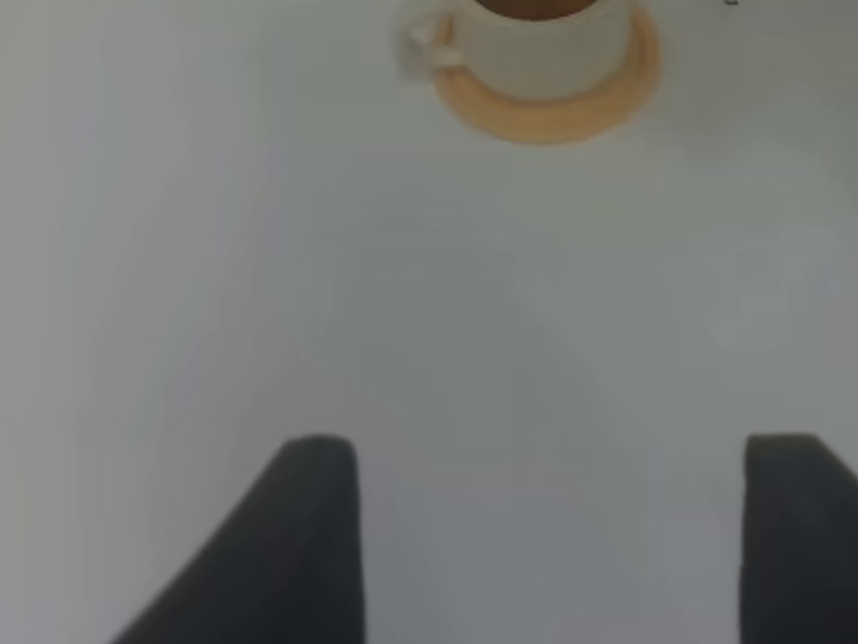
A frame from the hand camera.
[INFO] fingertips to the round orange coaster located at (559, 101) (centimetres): 24.5
